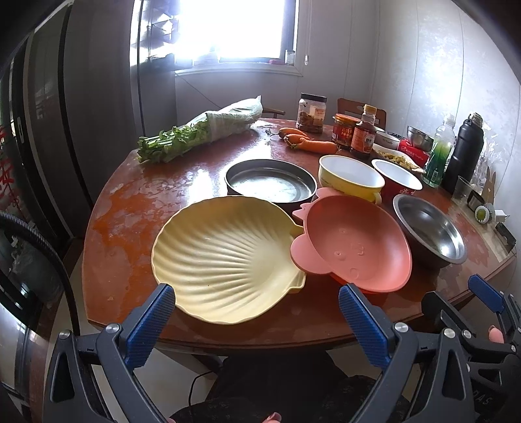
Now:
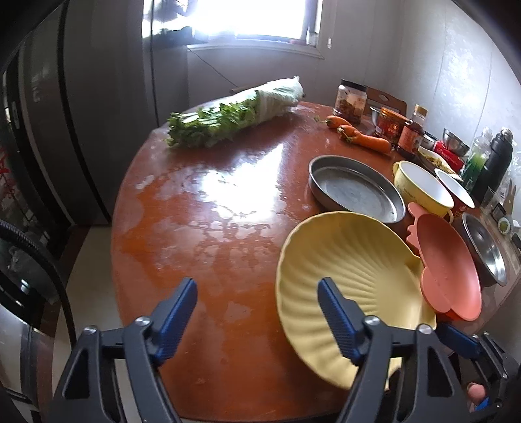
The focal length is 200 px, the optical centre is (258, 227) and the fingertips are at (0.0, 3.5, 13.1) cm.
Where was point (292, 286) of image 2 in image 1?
[169, 250]
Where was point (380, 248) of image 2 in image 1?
[269, 223]
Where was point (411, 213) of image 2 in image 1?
[316, 195]
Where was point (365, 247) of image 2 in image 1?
[254, 223]
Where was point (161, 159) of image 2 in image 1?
[131, 172]
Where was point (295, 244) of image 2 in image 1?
[175, 223]
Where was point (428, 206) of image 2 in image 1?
[344, 189]
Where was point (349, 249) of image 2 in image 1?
[235, 225]
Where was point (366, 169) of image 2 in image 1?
[290, 167]
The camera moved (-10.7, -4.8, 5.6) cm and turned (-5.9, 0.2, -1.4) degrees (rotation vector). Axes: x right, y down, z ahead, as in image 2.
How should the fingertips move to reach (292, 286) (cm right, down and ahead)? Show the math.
Match in image 1: (169, 250)
Lens distortion: small
Without the rotation = (169, 250) rotated by (5.9, -0.2, 1.4) degrees = (168, 227)
Shift in x = 168 - 292 = -124 px
Pixels from centre = 168 - 258 = -90 px
Depth = (focal length * move right - pixels from centre * move ahead) / shift = (200 * (-10.7) - (-90) * 5.6) / (-124) = (-2140 - (-504)) / (-124) = -1636 / (-124) = 13.2 cm
Right of the camera ~ 2.4 cm
Down from the camera ~ 4.1 cm
Offset = (right, down, depth) - fingertips = (2.4, 4.1, 13.2) - (0.0, 3.5, 13.1) = (2.4, 0.6, 0.1) cm
Between the fingers? maybe
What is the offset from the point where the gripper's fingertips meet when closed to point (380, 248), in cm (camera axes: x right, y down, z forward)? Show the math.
Match in image 1: (269, 223)
Lens distortion: too large to triangulate
Estimated depth ~ 16.6 cm
Right of the camera ~ 11.7 cm
Down from the camera ~ 2.0 cm
Offset = (right, down, depth) - fingertips = (11.7, 2.0, 16.6) - (0.0, 3.5, 13.1) = (11.7, -1.5, 3.5) cm
Between the fingers? no
